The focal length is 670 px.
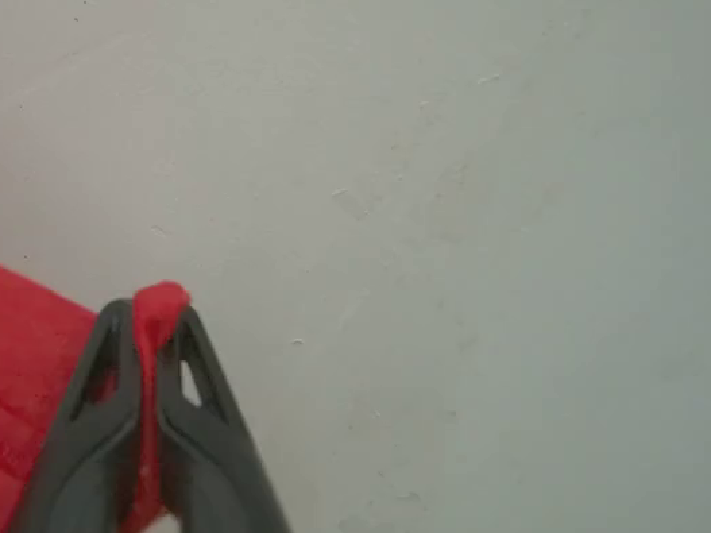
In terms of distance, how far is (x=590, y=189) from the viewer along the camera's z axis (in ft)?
0.861

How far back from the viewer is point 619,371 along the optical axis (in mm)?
292

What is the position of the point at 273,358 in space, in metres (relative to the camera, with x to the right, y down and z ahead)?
(-0.031, 0.034, 0.253)

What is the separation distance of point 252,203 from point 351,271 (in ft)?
0.145

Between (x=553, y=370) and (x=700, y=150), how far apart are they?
9.1 cm

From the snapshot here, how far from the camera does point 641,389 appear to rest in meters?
0.296

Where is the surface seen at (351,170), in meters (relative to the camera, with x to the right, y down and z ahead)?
(-0.002, -0.033, 0.237)

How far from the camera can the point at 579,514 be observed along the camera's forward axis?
31.2 centimetres

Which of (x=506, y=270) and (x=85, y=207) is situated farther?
(x=506, y=270)

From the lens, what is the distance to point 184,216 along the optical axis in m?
0.227

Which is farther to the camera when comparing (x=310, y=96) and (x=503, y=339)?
(x=503, y=339)

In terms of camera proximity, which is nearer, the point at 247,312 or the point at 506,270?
the point at 247,312

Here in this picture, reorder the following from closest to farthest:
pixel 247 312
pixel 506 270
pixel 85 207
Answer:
pixel 85 207 → pixel 247 312 → pixel 506 270

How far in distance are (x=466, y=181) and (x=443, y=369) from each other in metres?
0.072

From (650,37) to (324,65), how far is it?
0.106 metres

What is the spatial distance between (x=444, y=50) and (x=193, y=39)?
0.082 meters

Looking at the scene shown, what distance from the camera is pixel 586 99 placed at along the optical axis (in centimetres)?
25.0

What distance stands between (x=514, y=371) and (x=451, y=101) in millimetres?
106

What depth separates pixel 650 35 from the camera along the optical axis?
0.248 metres

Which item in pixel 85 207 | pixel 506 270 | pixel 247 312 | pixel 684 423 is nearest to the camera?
pixel 85 207

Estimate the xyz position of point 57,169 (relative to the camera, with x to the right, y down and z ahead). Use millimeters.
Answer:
(-99, -33, 209)

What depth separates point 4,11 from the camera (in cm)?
18.7

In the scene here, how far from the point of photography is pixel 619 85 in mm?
251
